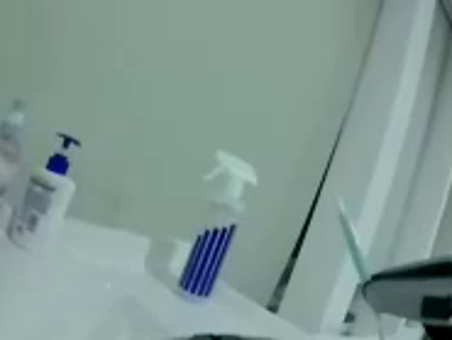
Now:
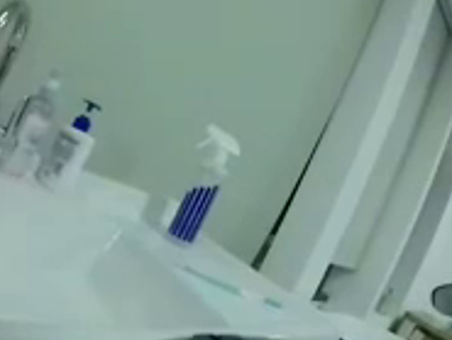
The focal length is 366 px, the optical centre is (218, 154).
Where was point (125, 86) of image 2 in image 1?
[113, 114]
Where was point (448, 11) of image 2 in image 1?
[448, 3]
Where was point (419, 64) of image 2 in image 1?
[427, 63]
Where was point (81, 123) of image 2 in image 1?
[57, 163]
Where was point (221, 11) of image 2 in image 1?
[215, 19]
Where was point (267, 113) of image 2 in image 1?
[275, 130]
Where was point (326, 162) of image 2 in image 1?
[342, 177]
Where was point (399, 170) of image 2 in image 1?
[415, 175]
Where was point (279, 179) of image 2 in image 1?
[294, 201]
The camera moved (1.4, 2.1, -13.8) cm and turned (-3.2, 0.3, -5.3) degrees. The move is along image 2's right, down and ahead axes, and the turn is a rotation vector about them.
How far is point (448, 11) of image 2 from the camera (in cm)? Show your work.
Match in image 1: (448, 3)
Lens distortion: too large to triangulate
Depth by eye ≈ 223.0 cm
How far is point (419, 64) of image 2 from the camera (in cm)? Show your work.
Match in image 1: (427, 63)
Lens distortion: too large to triangulate
Depth by eye ≈ 213.6 cm
